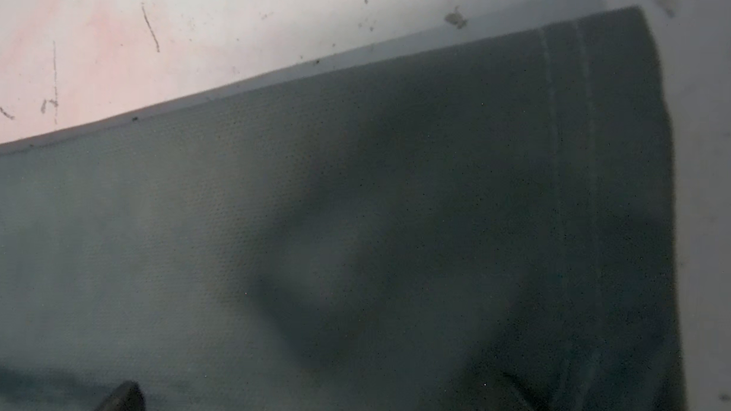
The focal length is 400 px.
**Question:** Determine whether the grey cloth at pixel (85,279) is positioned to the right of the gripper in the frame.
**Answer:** no

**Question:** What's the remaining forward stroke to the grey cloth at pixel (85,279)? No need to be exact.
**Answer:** 5 centimetres

